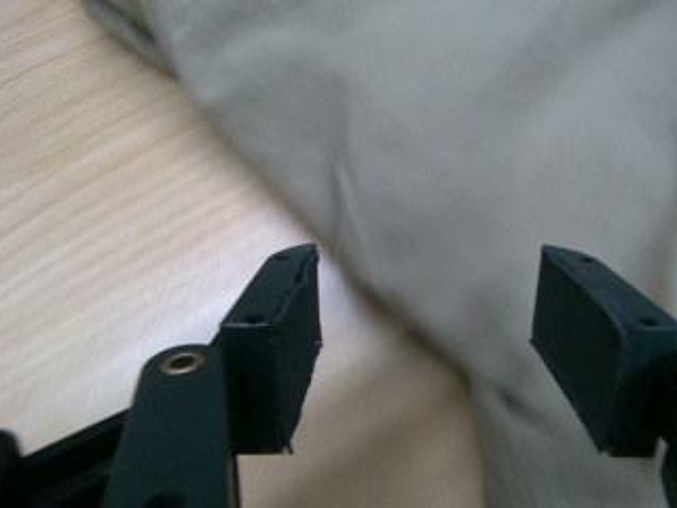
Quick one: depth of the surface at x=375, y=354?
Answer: 130 mm
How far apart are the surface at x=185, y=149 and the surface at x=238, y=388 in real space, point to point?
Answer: 117 mm
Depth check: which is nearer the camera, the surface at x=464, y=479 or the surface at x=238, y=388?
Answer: the surface at x=238, y=388
